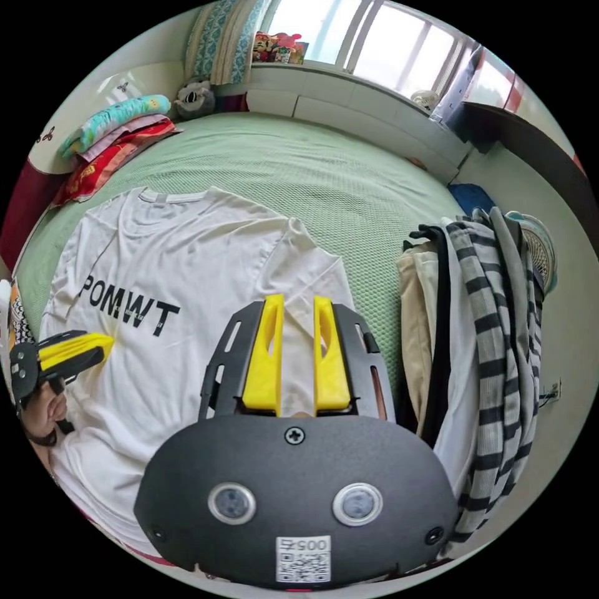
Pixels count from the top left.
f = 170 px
Q: Compute the depth of the surface at <328, 374> in camera coordinates. Report lengths in inches. Answer in JSON.
A: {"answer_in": 2.7}
Q: please estimate depth for the surface at <404, 324>
Report lengths in inches. Answer in JSON.
A: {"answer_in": 7.7}
Q: In this image, is the surface at <400, 329> over 5 in away from the camera? Answer in JSON.
A: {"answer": true}
